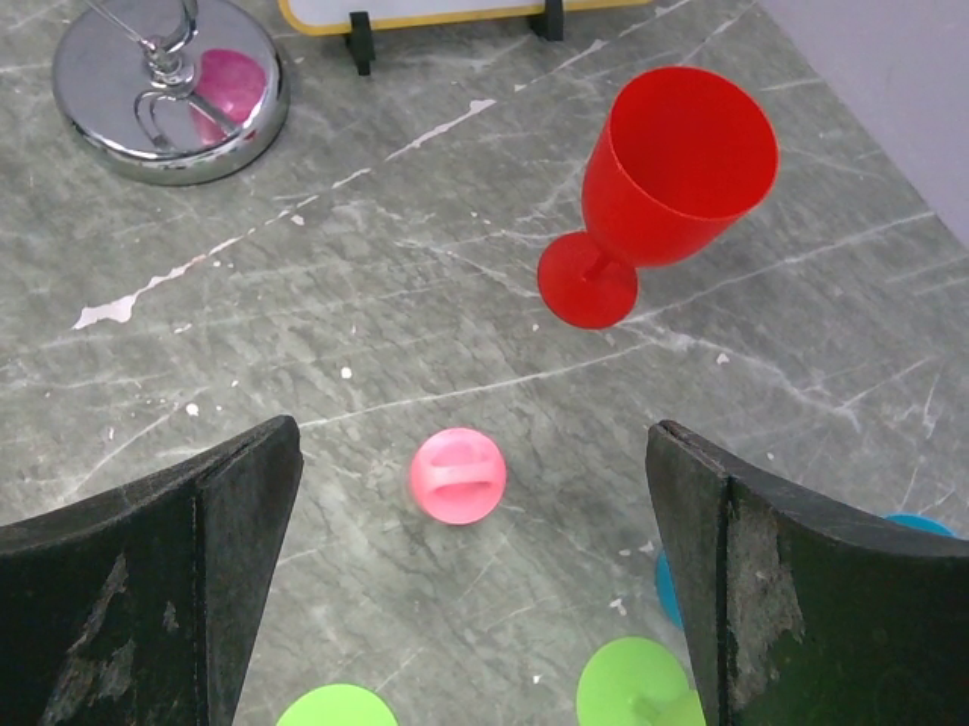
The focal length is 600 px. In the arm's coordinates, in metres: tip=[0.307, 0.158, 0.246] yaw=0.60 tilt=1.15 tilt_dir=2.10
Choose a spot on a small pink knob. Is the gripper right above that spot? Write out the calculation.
Small pink knob: at (459, 475)
Spot straight below the gripper: (447, 463)
Gap right in the picture ≈ 0.006 m
Gap up in the picture ≈ -0.005 m
Picture right, in the arm's axes = (cos(yaw), sin(yaw)) = (cos(0.60), sin(0.60)) = (0.825, 0.565)
Picture up, in the arm's axes = (-sin(yaw), cos(yaw)) = (-0.565, 0.825)
Move = gap right × picture right + gap up × picture up = 0.006 × (0.825, 0.565) + (-0.005) × (-0.565, 0.825) = (0.008, -0.001) m
Goal = tip + move = (0.307, 0.158) + (0.008, -0.001) = (0.315, 0.157) m
Distance to move = √(0.008² + (-0.001)²) = 0.008 m
Lined up (within 0.02 m)? 0.008 < 0.02, so yes
